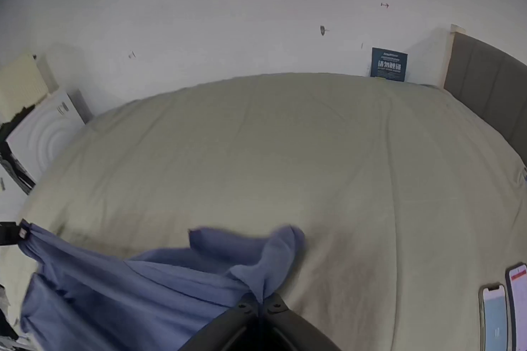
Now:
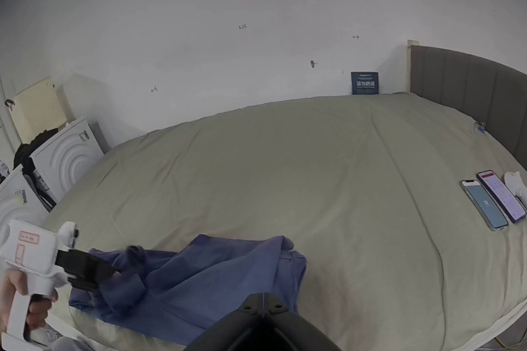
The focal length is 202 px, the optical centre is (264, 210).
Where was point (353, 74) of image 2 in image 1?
[375, 50]
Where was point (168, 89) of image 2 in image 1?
[148, 55]
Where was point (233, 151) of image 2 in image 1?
[178, 161]
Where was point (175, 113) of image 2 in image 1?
[156, 82]
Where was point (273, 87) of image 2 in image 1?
[270, 56]
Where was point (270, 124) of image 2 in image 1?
[242, 114]
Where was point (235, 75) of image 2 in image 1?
[223, 38]
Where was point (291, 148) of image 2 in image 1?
[248, 170]
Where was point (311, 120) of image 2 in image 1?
[299, 114]
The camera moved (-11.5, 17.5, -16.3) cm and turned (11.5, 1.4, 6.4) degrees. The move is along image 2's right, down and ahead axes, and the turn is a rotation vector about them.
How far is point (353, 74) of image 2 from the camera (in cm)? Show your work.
Match in image 1: (375, 50)
Lens distortion: too large to triangulate
Estimated depth ≈ 92.1 cm
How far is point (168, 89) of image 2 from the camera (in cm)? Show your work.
Match in image 1: (148, 55)
Lens distortion: too large to triangulate
Estimated depth ≈ 103.0 cm
